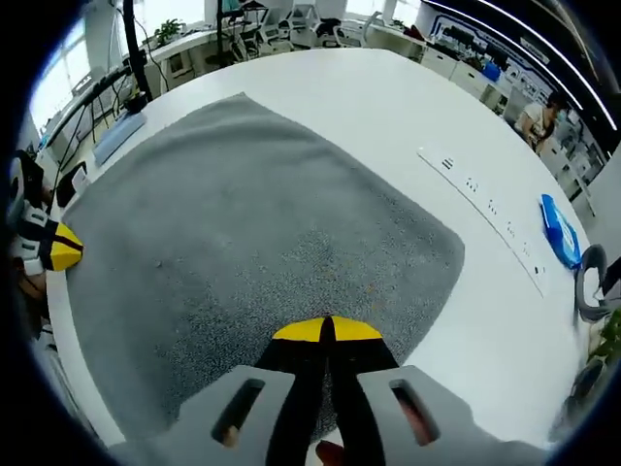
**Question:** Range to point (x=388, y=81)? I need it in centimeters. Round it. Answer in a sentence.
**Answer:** The camera sees point (x=388, y=81) at a depth of 34 centimeters.

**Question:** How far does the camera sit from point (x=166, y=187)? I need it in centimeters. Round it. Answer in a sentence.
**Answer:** The estimated depth of point (x=166, y=187) from the camera is 16 centimeters.

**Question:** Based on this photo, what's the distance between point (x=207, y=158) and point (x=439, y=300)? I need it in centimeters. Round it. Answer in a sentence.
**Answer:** Going straight from point (x=207, y=158) to point (x=439, y=300) covers 25 centimeters.

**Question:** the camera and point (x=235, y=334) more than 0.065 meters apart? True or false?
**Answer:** True.

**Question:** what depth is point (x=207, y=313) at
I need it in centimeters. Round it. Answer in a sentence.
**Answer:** The camera sees point (x=207, y=313) at a depth of 11 centimeters.

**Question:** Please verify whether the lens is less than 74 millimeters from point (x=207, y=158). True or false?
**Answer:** False.

